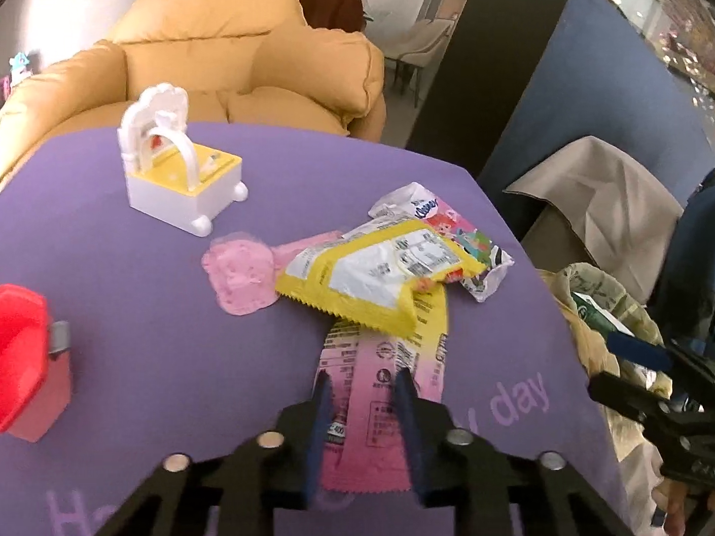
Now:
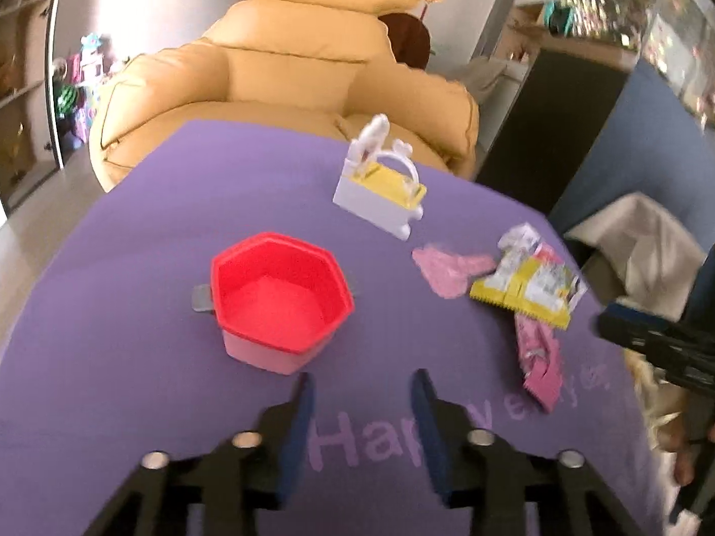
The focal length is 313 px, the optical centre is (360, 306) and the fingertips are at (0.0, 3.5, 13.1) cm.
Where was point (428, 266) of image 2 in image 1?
[221, 271]
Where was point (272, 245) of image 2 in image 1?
[9, 298]
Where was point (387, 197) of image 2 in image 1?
[168, 187]
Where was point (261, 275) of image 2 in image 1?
[22, 328]
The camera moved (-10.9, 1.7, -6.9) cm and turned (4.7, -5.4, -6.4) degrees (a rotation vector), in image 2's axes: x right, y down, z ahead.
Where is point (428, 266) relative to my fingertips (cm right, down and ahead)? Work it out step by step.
Same point in image 1: (221, 271)
Lens distortion: small
Without the rotation = (221, 271) rotated by (-4.7, 5.4, 6.4) degrees = (259, 285)
Shift in x = 259 − 428 = -169 px
Pixels from centre = 259 − 360 = -101 px
Depth = (focal length × move right − pixels from centre × move ahead) / shift = (313 × (-10.9) − (-101) × (-6.9)) / (-169) = (-3411.7 − 696.9) / (-169) = -4108.6 / (-169) = 24.3 cm
Right of the camera ≈ 5.4 cm
Down from the camera ≈ -3.2 cm
Offset = (right, down, depth) − fingertips = (5.4, -3.2, 24.3) − (0.0, 3.5, 13.1) = (5.4, -6.7, 11.2) cm
Is that point where the fingertips would close? no
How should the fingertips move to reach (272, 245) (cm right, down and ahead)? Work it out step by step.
Same point in image 1: (9, 298)
Lens distortion: too large to triangulate
Depth by eye ≈ 15.7 cm
Right of the camera ≈ -4.6 cm
Down from the camera ≈ -3.2 cm
Offset = (right, down, depth) − fingertips = (-4.6, -3.2, 15.7) − (0.0, 3.5, 13.1) = (-4.6, -6.7, 2.6) cm
Is that point where the fingertips would close? no
